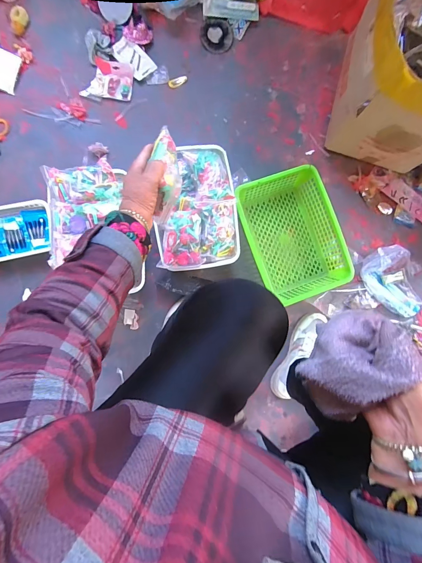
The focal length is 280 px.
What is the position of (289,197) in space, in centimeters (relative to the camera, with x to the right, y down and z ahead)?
(22.7, -24.4, 81.6)

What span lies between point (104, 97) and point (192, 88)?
0.800ft

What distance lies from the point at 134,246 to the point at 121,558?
1.039 feet

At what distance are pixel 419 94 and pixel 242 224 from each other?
44.6 cm

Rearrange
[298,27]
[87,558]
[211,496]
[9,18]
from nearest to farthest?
[87,558] → [211,496] → [9,18] → [298,27]

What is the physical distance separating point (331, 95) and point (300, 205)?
0.354 m

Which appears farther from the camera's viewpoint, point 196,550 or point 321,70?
point 321,70

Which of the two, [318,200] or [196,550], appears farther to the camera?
[318,200]

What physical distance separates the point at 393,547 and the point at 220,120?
90.8 cm

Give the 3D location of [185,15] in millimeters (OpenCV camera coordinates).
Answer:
(-74, -767, 810)

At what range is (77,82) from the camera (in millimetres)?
767

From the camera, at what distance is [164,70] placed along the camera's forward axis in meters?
0.792

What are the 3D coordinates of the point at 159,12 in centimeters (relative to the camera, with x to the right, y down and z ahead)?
(-14.6, -76.5, 80.0)

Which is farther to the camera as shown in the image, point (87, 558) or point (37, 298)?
point (37, 298)

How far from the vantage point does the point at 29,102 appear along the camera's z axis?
751 mm

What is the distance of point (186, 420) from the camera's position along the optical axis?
24.8cm

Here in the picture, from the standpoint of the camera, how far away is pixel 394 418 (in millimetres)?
281

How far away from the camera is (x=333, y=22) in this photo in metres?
0.855

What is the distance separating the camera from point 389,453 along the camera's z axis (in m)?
0.279

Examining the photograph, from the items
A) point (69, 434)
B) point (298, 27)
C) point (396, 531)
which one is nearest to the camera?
point (69, 434)

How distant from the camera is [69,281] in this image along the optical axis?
0.330 metres

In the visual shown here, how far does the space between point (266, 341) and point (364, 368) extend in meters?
0.118

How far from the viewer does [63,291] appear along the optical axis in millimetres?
320
